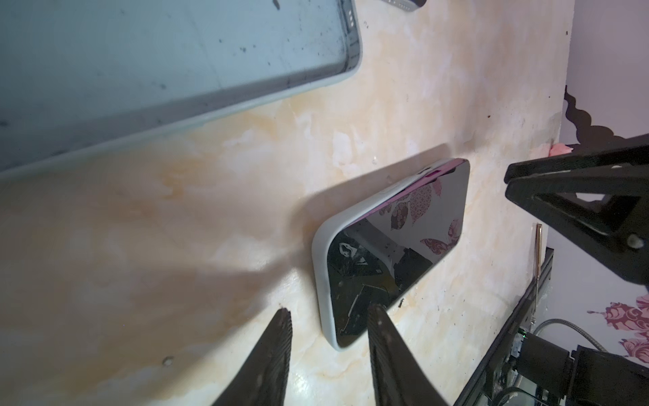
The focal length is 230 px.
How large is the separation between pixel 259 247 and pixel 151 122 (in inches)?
2.23

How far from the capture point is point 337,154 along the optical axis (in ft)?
0.387

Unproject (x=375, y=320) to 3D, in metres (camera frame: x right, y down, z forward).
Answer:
(0.017, 0.044, 0.083)

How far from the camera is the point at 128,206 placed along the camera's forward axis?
71 mm

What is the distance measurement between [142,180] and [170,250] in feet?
0.078

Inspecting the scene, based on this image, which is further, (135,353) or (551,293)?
(551,293)

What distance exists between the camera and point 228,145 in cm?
8.6

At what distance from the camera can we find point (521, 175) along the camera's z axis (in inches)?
6.44

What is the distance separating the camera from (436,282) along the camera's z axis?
0.674 feet

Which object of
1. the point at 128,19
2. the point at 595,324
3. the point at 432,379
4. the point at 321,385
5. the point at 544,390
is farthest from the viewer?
the point at 595,324

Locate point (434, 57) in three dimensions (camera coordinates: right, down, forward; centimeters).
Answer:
(7.5, -9.0, 16.1)

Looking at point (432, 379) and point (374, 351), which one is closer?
point (374, 351)

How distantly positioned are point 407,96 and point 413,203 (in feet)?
0.213

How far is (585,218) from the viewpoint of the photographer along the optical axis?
0.485 ft

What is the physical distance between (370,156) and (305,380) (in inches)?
4.78

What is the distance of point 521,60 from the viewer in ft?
0.895

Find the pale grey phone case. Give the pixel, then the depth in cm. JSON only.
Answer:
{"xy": [321, 246], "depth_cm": 10.7}

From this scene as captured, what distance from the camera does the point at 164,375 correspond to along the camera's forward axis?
0.271 ft
